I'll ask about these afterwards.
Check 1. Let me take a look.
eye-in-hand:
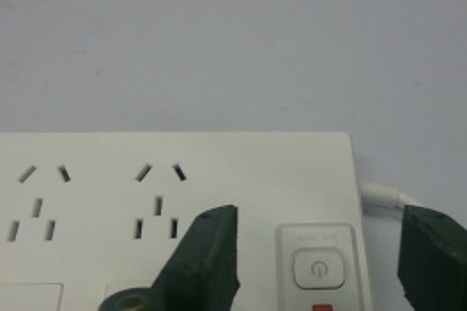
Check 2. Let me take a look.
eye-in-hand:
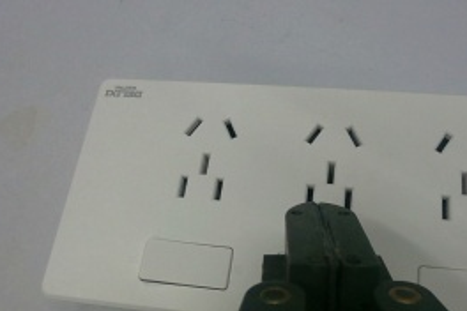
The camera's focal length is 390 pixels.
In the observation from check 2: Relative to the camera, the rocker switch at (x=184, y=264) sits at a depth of 5.0 in.
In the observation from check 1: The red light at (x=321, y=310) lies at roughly 5.2 in from the camera.
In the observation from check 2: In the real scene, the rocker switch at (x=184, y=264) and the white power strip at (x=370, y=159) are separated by 2.8 in, point to point.
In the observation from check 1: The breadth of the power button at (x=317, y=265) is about 0.7 in.
